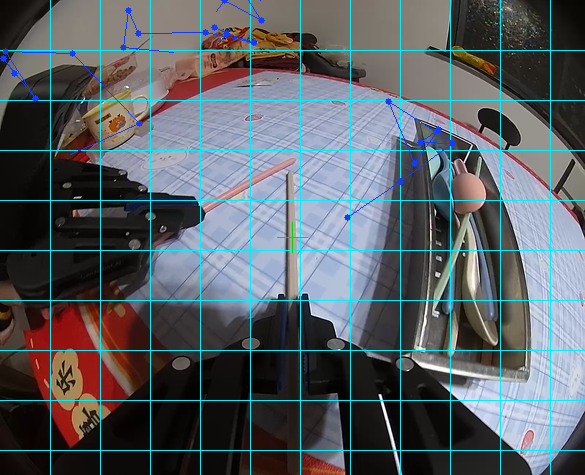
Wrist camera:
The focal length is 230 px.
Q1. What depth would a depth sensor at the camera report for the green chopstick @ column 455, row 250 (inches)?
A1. 5.0 inches.

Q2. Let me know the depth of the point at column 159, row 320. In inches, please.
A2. 4.9 inches.

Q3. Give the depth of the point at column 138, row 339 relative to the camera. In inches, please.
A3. 4.5 inches.

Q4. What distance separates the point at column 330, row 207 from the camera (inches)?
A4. 7.2 inches.

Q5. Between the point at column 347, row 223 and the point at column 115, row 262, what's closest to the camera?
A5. The point at column 115, row 262.

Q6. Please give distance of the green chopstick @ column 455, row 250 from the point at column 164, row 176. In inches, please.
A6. 11.0 inches.

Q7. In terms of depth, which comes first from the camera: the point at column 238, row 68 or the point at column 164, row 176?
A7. The point at column 164, row 176.

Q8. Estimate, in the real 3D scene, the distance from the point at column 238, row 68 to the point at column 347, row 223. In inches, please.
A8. 30.1 inches.

